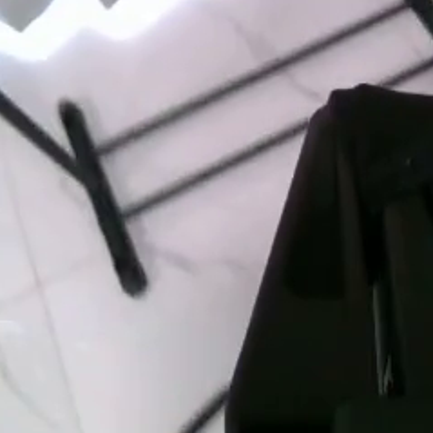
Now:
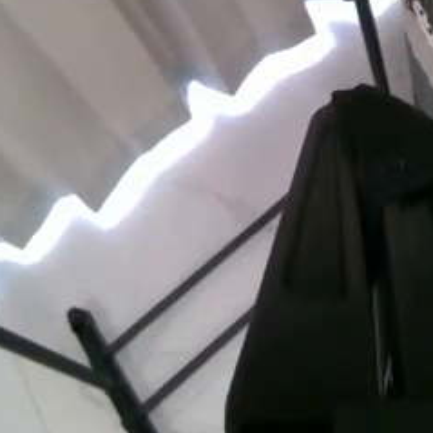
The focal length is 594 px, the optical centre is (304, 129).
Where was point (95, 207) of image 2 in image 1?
[107, 4]
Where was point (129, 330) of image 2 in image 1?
[120, 137]
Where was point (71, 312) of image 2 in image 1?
[62, 103]
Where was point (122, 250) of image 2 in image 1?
[128, 57]
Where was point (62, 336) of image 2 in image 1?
[50, 121]
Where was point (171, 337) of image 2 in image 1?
[163, 155]
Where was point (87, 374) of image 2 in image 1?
[72, 165]
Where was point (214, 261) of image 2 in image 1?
[223, 93]
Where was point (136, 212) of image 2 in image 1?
[150, 23]
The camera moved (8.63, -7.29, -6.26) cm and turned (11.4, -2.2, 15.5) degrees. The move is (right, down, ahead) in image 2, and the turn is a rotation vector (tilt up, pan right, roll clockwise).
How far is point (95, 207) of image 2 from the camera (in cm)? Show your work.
Same point in image 1: (107, 4)
Lens distortion: small
Corrected for the turn = (107, 4) rotated by (-11.4, 2.2, -15.5) degrees = (124, 176)
Disparity in y = 176 - 207 = -31 px
Pixels from centre = 176 - 129 = 47 px
Depth = (focal length · move down - pixels from centre · move ahead) / disparity = (594 · (-7.29) - 47 · (-6.26)) / (-31) = (-4330.26 - (-294.22)) / (-31) = -4036.04 / (-31) = 130.2 cm
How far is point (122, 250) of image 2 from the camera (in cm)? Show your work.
Same point in image 1: (128, 57)
Lens distortion: small
Corrected for the turn = (128, 57) rotated by (-11.4, 2.2, -15.5) degrees = (155, 221)
Disparity in x = 155 - 122 = 33 px
Pixels from centre = 155 - 304 = -149 px
Depth = (focal length · move right - pixels from centre · move ahead) / disparity = (594 · 8.63 - (-149) · (-6.26)) / 33 = (5126.22 - 932.74) / 33 = 4193.48 / 33 = 127.1 cm
